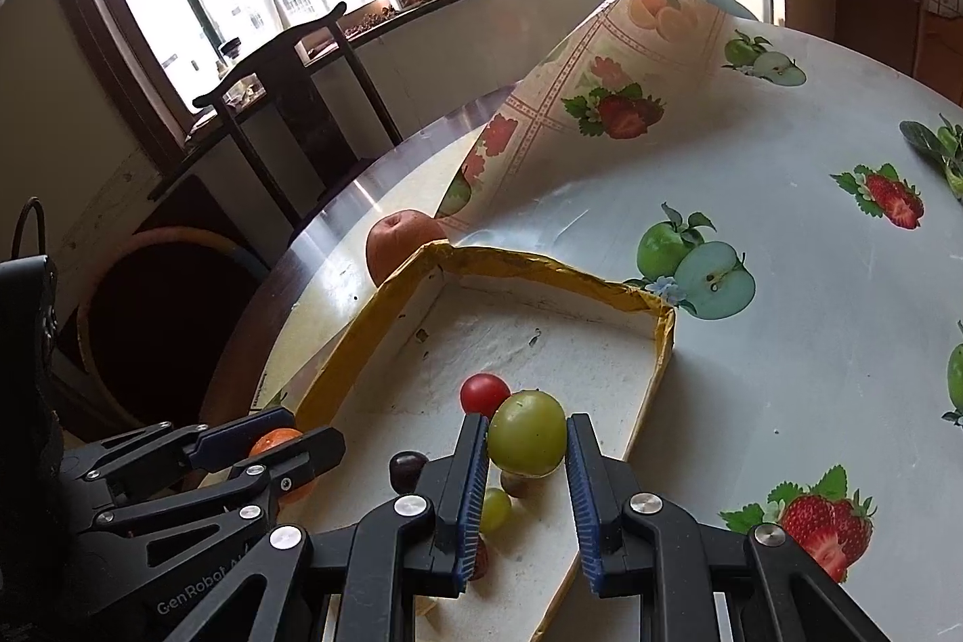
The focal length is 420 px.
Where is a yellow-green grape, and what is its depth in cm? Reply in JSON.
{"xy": [496, 502], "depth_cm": 20.6}
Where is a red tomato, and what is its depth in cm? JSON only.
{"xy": [484, 391], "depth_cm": 24.0}
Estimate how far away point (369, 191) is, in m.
0.543
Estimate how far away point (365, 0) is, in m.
0.937
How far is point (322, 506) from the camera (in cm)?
24.0
